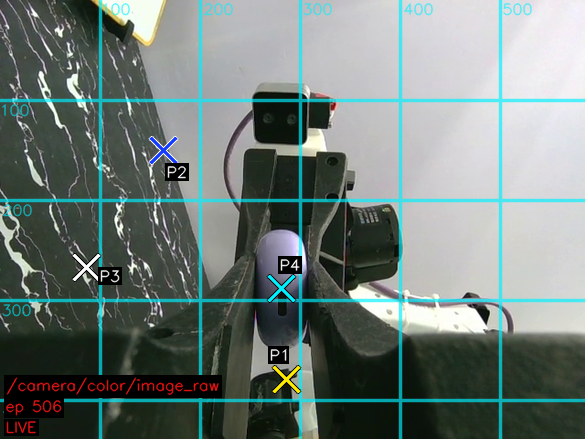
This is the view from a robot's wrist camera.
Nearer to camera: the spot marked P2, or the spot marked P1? The spot marked P1 is nearer.
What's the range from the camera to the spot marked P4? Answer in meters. 0.131 m, roughly.
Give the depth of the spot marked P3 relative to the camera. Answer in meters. About 0.336 m.
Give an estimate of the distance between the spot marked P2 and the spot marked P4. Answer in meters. 0.537 m or so.
